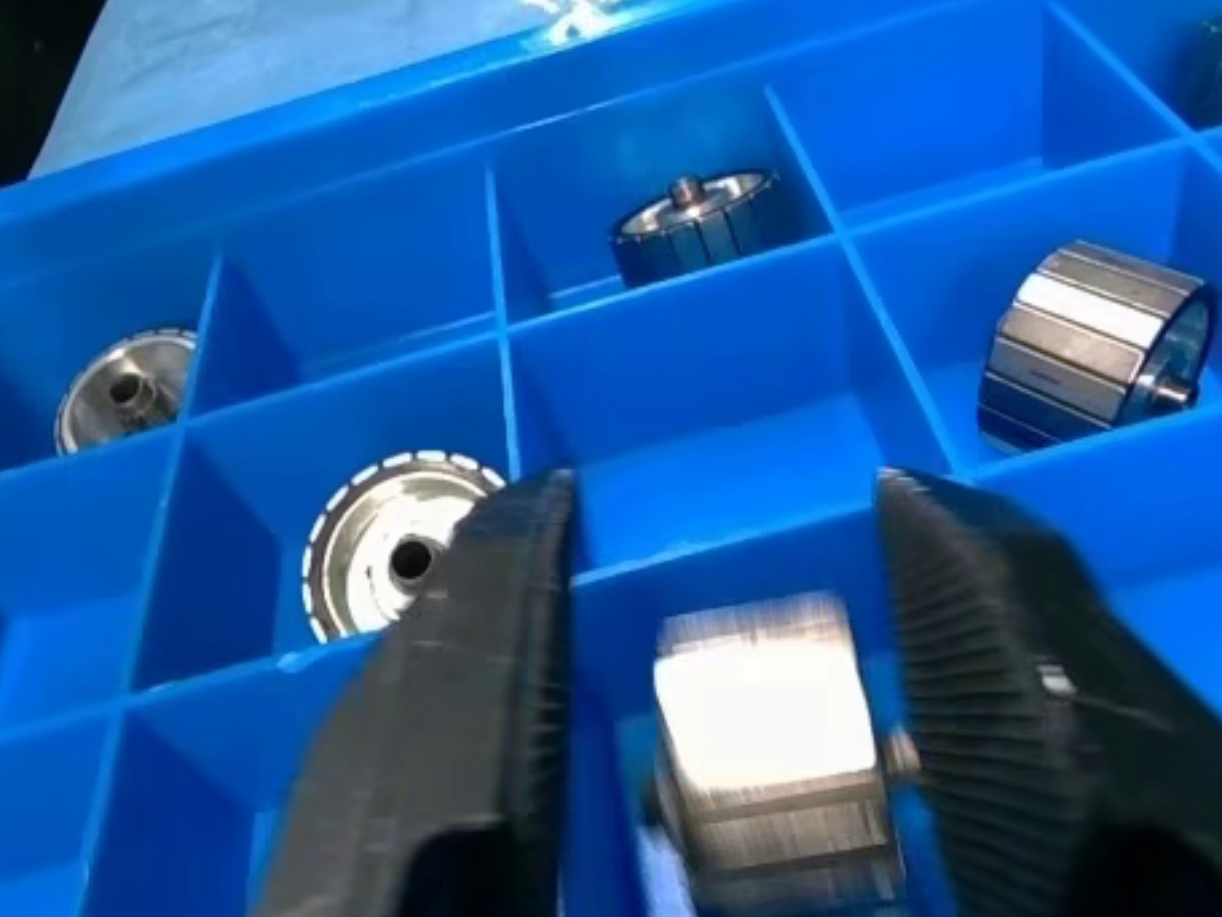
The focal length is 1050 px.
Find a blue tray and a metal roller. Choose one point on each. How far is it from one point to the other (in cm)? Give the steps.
Blue tray: pixel (44, 685), depth ≈ 17.0 cm
Metal roller: pixel (1105, 331), depth ≈ 13.5 cm
Difference in the image plane ≈ 16.6 cm
Depth difference = 17.0 - 13.5 = 3.5 cm
Distance = √(difference in the image plane² + depth difference²) = √(16.6² + 3.5²) = 17.0 cm
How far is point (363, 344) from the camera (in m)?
0.20
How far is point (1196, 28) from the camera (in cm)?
18.2
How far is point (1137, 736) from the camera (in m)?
0.06
